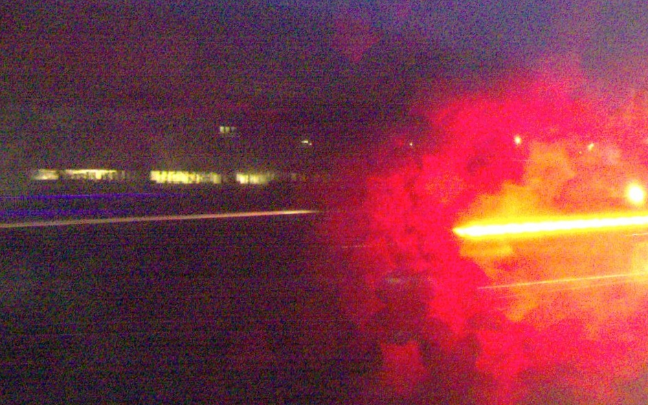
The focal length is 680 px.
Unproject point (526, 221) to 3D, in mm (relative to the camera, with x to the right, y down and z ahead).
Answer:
(963, 86, 3230)

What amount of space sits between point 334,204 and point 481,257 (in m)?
0.81

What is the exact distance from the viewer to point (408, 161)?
11.0 feet

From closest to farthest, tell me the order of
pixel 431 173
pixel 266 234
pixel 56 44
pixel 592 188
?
pixel 266 234, pixel 431 173, pixel 592 188, pixel 56 44

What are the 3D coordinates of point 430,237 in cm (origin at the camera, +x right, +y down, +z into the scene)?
(44, 14, 282)

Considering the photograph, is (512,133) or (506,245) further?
(512,133)

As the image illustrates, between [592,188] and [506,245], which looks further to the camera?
[592,188]

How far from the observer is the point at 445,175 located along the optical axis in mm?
3263

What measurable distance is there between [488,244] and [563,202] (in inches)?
27.4

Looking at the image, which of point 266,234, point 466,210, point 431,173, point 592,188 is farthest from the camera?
point 592,188

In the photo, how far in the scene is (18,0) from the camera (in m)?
21.0

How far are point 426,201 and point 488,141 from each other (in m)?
0.43

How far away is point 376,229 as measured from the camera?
264 centimetres

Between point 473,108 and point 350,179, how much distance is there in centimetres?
99

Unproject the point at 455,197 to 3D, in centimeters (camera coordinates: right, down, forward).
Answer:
(63, -2, 324)

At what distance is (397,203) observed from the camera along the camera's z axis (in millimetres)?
2700

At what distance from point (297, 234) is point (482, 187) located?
99 centimetres

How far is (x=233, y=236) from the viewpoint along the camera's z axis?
99.9 inches

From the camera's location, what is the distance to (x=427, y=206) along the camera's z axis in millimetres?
3258

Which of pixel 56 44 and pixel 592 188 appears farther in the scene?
pixel 56 44

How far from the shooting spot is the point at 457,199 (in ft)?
10.4

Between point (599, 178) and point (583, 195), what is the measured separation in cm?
17

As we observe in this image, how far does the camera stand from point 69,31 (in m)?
22.5
